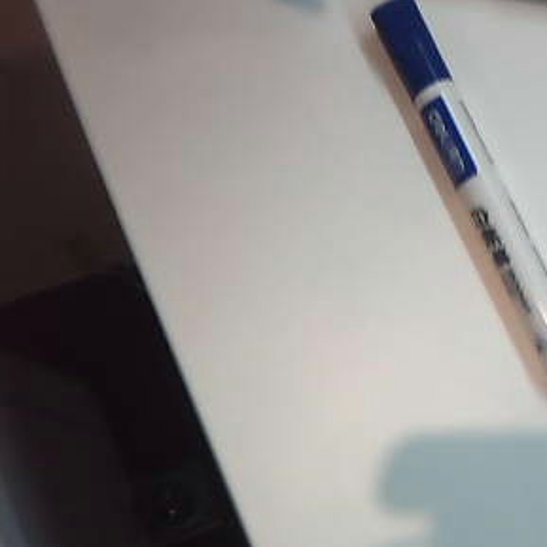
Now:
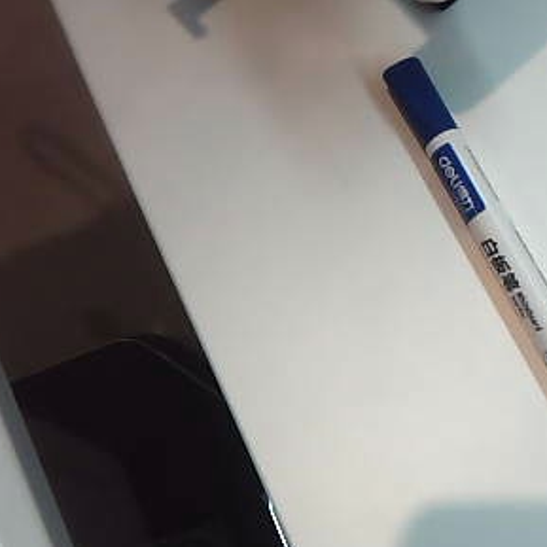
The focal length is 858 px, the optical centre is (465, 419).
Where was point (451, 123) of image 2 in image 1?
[444, 73]
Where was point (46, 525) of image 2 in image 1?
out of view
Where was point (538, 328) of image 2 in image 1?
[529, 310]
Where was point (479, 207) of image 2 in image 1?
[471, 171]
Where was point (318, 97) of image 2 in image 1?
[299, 33]
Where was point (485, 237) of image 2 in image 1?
[476, 205]
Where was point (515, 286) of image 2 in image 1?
[505, 263]
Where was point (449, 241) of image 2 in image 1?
[436, 206]
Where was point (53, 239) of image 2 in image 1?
[37, 158]
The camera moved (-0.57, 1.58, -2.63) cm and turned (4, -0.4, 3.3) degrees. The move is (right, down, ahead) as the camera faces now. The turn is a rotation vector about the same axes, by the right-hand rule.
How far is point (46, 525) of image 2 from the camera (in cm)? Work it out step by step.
Same point in image 1: out of view, so can't triangulate
Depth ≈ 31.9 cm
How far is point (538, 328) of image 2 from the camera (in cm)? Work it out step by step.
Same point in image 1: (529, 310)
Lens distortion: small
With the camera's turn undone = (529, 310) rotated by (-4, 0.4, -3.3) degrees = (530, 367)
Parallax in y = 367 - 328 = 39 px
Pixels from centre = 367 - 419 = -52 px
Depth = (focal length × move down - pixels from centre × move ahead) / parallax = (858 × 1.58 - (-52) × (-2.63)) / 39 = (1355.64 - 136.76) / 39 = 1218.88 / 39 = 31.3 cm
